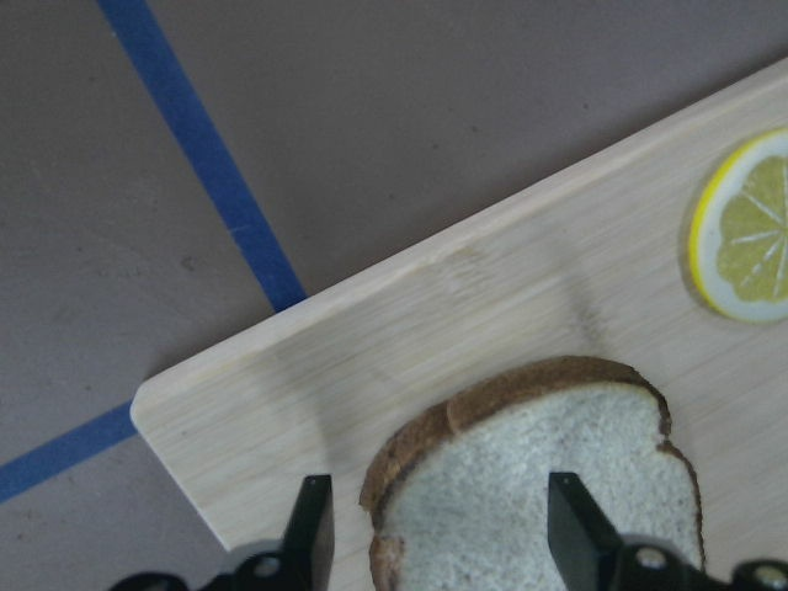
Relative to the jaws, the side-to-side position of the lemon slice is 3 inches to the right.
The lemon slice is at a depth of 6 inches.
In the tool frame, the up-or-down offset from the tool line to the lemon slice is 3 inches up.
